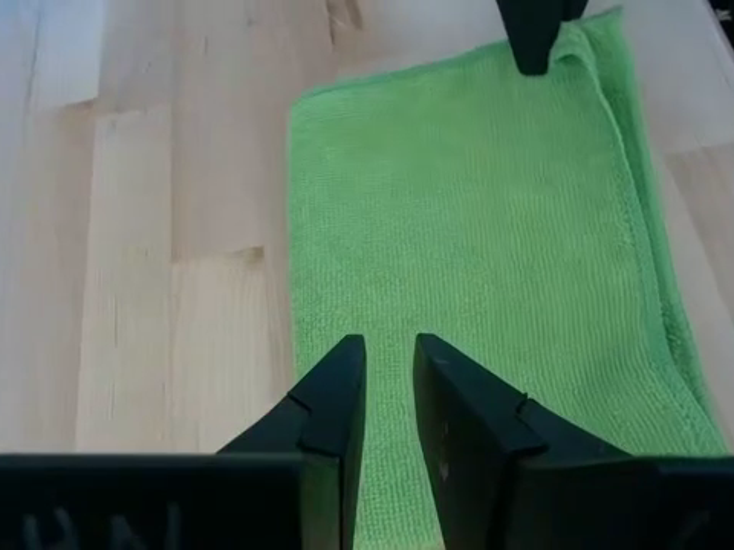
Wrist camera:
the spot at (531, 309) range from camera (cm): 21.5
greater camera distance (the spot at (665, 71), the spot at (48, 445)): spot at (665, 71)
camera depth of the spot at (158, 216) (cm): 25.3
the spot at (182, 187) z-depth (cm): 25.8
